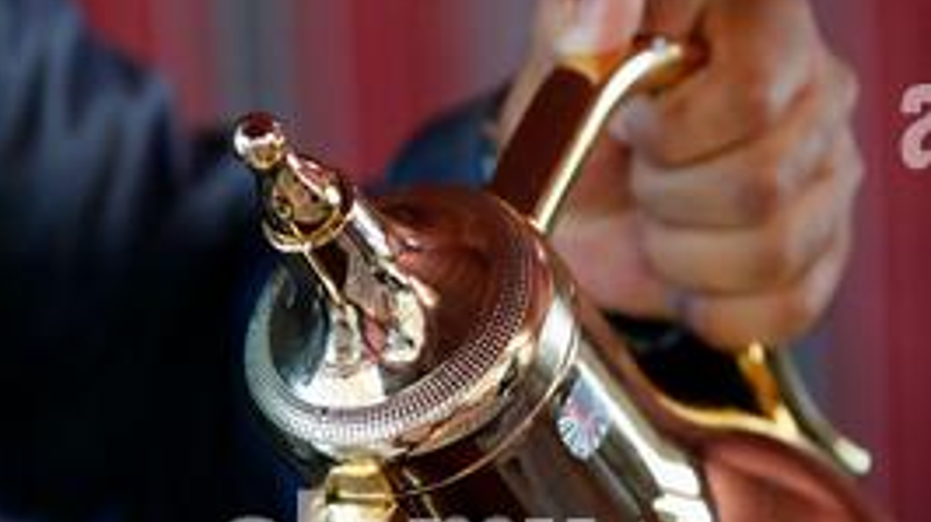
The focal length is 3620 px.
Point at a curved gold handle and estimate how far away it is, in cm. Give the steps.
Pixel: (568, 155)
Edge pixels: (551, 71), (852, 474)
Span in pixels = √((852 − 551)² + (474 − 71)²) = 503 px
Actual span ≈ 15.0 cm
Depth = focal length × actual span ÷ span in pixels = 3620 × 15.0 ÷ 503 = 108.0 cm
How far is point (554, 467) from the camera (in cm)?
100.1
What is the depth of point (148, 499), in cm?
130.8
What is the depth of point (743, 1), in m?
1.139
